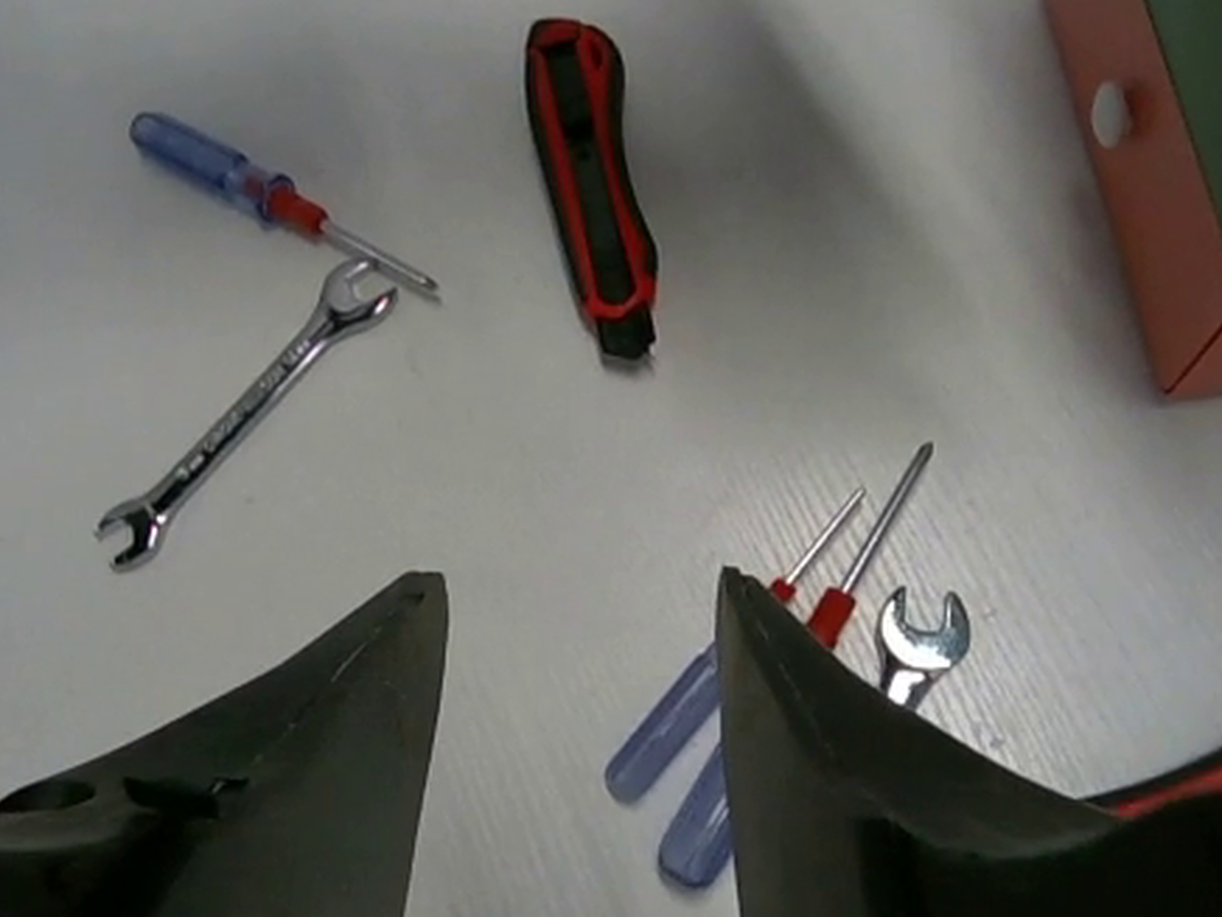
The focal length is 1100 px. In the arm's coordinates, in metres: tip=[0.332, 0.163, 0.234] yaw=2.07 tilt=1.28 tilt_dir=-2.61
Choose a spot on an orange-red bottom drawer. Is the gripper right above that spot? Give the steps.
Orange-red bottom drawer: pixel (1220, 335)
Where the gripper would land: (681, 789)
Gap right in the image ≈ 0.165 m
Gap up in the image ≈ 0.123 m
Image right, in the arm's axes = (cos(yaw), sin(yaw)) = (cos(2.07), sin(2.07)) = (-0.479, 0.878)
Image up, in the arm's axes = (-sin(yaw), cos(yaw)) = (-0.878, -0.479)
Move = gap right × image right + gap up × image up = 0.165 × (-0.479, 0.878) + 0.123 × (-0.878, -0.479) = (-0.187, 0.086) m
Goal = tip + move = (0.332, 0.163) + (-0.187, 0.086) = (0.145, 0.249) m
Distance to move = √((-0.187)² + 0.086²) = 0.206 m
Lined up (within 0.02 m)? 0.206 ≥ 0.02, so no
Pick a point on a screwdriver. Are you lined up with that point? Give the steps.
Screwdriver: pixel (267, 194)
Where the gripper would land: (681, 789)
Gap right in the image ≈ -0.163 m
Gap up in the image ≈ 0.229 m
Image right, in the arm's axes = (cos(yaw), sin(yaw)) = (cos(2.07), sin(2.07)) = (-0.479, 0.878)
Image up, in the arm's axes = (-sin(yaw), cos(yaw)) = (-0.878, -0.479)
Move = gap right × image right + gap up × image up = -0.163 × (-0.479, 0.878) + 0.229 × (-0.878, -0.479) = (-0.123, -0.253) m
Goal = tip + move = (0.332, 0.163) + (-0.123, -0.253) = (0.209, -0.090) m
Distance to move = √((-0.123)² + (-0.253)²) = 0.281 m
Lined up (within 0.02 m)? 0.281 ≥ 0.02, so no
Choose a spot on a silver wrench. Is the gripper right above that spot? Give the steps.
Silver wrench: pixel (340, 315)
Where the gripper would land: (681, 789)
Gap right in the image ≈ -0.131 m
Gap up in the image ≈ 0.179 m
Image right, in the arm's axes = (cos(yaw), sin(yaw)) = (cos(2.07), sin(2.07)) = (-0.479, 0.878)
Image up, in the arm's axes = (-sin(yaw), cos(yaw)) = (-0.878, -0.479)
Move = gap right × image right + gap up × image up = -0.131 × (-0.479, 0.878) + 0.179 × (-0.878, -0.479) = (-0.094, -0.201) m
Goal = tip + move = (0.332, 0.163) + (-0.094, -0.201) = (0.238, -0.038) m
Distance to move = √((-0.094)² + (-0.201)²) = 0.222 m
Lined up (within 0.02 m)? 0.222 ≥ 0.02, so no
